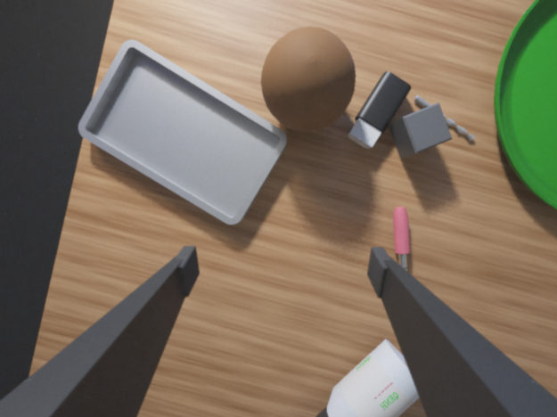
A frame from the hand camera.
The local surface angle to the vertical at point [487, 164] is 90°.
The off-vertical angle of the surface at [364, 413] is 69°.
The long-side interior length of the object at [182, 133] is 139mm.
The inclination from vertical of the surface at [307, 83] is 67°.
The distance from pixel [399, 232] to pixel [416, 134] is 77mm.
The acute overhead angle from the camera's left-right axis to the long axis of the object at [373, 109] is 58°.
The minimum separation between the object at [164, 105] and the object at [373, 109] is 51mm.
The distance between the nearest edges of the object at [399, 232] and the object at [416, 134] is 40mm.
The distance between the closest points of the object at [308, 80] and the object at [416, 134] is 41mm.
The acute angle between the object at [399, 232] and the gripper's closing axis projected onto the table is 85°.
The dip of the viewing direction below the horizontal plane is 87°.
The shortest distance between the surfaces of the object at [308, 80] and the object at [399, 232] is 88mm.
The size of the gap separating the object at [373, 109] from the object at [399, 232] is 54mm.
